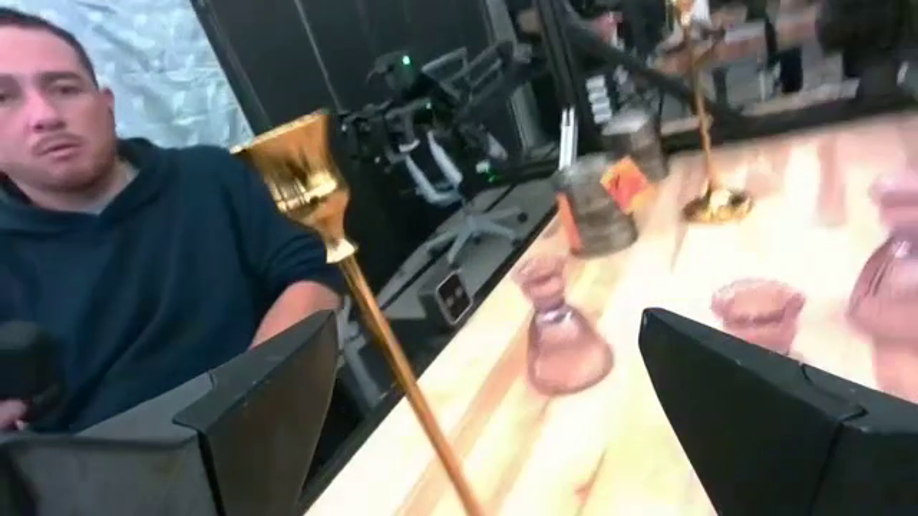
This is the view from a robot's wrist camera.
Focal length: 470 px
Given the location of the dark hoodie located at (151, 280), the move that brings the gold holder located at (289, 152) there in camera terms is 15.6 inches left, 2.6 inches down and 21.4 inches forward.
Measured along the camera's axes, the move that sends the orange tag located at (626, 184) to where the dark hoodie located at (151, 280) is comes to 24.4 inches left, 4.3 inches down and 8.0 inches forward.
